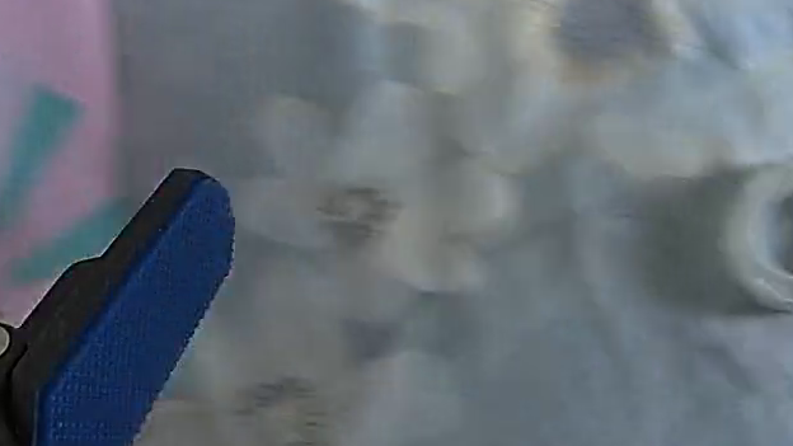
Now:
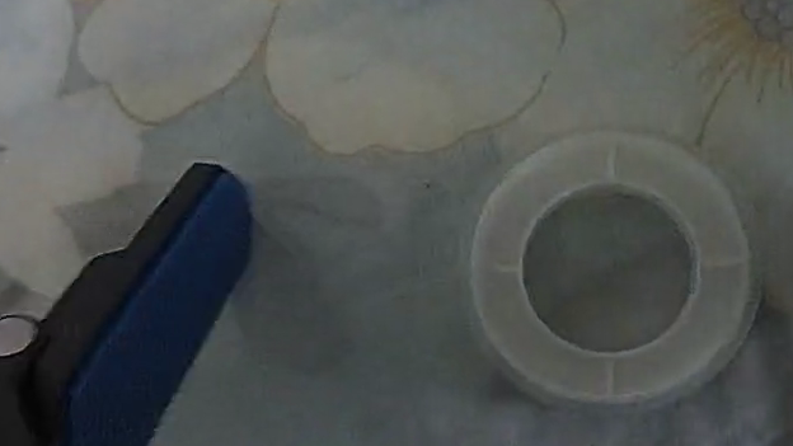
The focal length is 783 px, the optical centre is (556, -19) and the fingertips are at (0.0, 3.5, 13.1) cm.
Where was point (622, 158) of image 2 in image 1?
out of view
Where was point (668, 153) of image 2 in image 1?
out of view
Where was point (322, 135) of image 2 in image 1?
[630, 172]
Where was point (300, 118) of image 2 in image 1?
[614, 164]
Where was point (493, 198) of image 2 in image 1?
[738, 202]
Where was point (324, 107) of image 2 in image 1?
[629, 156]
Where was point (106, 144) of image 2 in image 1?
[484, 193]
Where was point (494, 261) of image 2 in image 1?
[739, 235]
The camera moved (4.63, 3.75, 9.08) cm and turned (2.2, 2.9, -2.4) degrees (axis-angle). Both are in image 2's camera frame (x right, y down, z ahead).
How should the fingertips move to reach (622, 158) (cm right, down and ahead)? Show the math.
Match in image 1: out of view, so can't triangulate
Depth by eye ≈ 11.9 cm
Right of the camera = (x - centre x) · depth / focal length = (622 - 556) · 11.9 / 783 = 1.0 cm
Down from the camera = (y - centre y) · depth / focal length = (158 - (-19)) · 11.9 / 783 = 2.7 cm
From the fingertips = (right, down, depth) - fingertips = (1.0, 2.7, 11.9) - (0.0, 3.5, 13.1) = (1.0, -0.8, -1.2) cm
If I closed now, would that point be between the fingertips? maybe
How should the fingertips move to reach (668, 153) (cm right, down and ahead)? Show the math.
Match in image 1: out of view, so can't triangulate
Depth by eye ≈ 11.9 cm
Right of the camera = (x - centre x) · depth / focal length = (668 - 556) · 11.9 / 783 = 1.7 cm
Down from the camera = (y - centre y) · depth / focal length = (153 - (-19)) · 11.9 / 783 = 2.6 cm
From the fingertips = (right, down, depth) - fingertips = (1.7, 2.6, 11.9) - (0.0, 3.5, 13.1) = (1.7, -0.9, -1.2) cm
If I closed now, would that point be between the fingertips? maybe
